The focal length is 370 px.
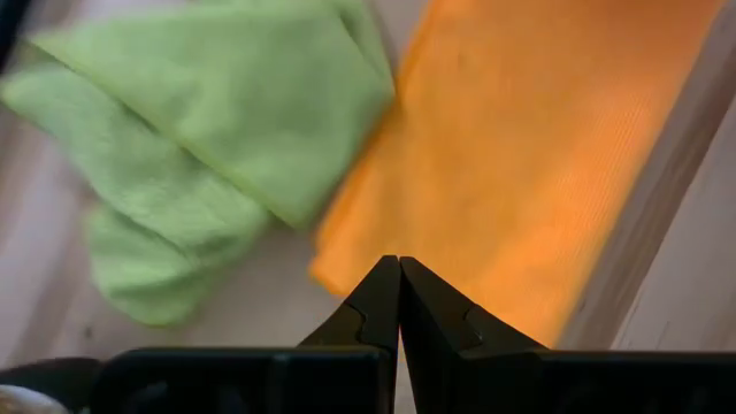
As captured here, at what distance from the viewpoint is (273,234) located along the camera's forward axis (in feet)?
0.734

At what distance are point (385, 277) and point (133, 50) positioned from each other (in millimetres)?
195

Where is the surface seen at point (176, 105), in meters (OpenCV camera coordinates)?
(-0.102, -0.056, 0.195)

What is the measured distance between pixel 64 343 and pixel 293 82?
0.704 feet

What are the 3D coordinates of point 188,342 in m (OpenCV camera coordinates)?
(-0.112, 0.081, 0.227)

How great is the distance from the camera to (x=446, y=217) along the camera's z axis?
21.8 centimetres

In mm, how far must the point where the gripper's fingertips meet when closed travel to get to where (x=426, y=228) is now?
112

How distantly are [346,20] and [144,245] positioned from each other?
164 millimetres

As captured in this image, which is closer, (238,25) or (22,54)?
(238,25)

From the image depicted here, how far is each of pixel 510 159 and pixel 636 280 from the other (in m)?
0.103

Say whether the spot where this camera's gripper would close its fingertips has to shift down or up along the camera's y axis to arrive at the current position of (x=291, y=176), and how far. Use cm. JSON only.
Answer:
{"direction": "up", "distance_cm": 3.7}

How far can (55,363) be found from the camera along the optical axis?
20.4 cm

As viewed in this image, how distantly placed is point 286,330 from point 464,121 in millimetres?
163

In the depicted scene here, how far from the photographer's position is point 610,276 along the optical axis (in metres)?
0.217

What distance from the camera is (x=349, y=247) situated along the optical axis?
22.2 cm

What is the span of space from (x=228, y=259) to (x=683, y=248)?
261mm

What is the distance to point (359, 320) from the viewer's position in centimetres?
6.7

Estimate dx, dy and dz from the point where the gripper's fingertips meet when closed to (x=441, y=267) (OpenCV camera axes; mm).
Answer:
(31, 14, 107)

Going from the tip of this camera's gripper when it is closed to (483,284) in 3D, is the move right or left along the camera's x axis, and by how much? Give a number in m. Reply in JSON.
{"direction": "right", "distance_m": 0.055}

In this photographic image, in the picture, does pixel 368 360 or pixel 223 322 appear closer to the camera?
pixel 368 360

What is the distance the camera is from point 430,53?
217mm

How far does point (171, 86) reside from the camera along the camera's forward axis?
0.195 meters

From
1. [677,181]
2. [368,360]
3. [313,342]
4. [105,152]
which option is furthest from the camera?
[677,181]

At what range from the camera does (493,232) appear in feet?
0.704

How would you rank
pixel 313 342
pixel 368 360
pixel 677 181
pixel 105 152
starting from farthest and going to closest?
pixel 677 181 → pixel 105 152 → pixel 313 342 → pixel 368 360

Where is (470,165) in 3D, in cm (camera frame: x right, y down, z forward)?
(5.9, -2.7, 21.8)

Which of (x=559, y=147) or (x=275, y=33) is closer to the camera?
(x=275, y=33)
